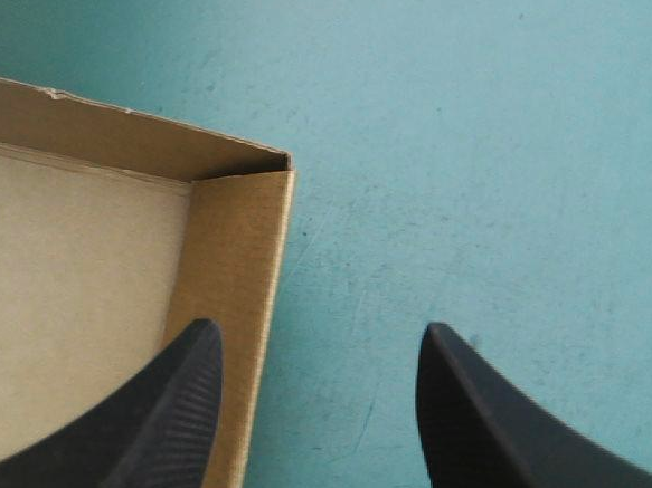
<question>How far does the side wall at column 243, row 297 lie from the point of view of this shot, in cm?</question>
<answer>About 23.1 centimeters from the camera.</answer>
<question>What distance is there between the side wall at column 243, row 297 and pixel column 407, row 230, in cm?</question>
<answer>The distance is about 14.2 centimeters.</answer>
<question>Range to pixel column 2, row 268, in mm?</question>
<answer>Its depth is about 302 millimeters.</answer>
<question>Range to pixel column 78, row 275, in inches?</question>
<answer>12.1 inches or so.</answer>
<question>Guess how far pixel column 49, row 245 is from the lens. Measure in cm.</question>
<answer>Somewhere near 30.7 centimeters.</answer>
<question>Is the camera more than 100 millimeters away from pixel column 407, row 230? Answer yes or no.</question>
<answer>Yes</answer>
